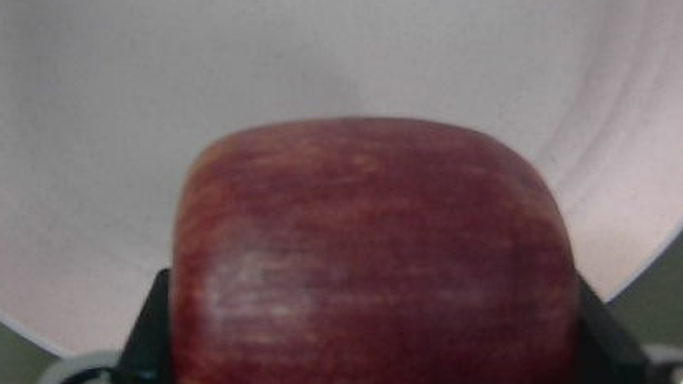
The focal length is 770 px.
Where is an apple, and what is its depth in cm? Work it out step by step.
Pixel: (376, 304)
Endpoints: (170, 317), (576, 317)
Size in pixels = 576 - 170 = 406 px
True size ≈ 6.5 cm
Depth = focal length · true size / size in pixels = 770 · 6.5 / 406 = 12.3 cm
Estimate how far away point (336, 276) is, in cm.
11.5
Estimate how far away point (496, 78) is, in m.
0.18
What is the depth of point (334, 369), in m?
0.11
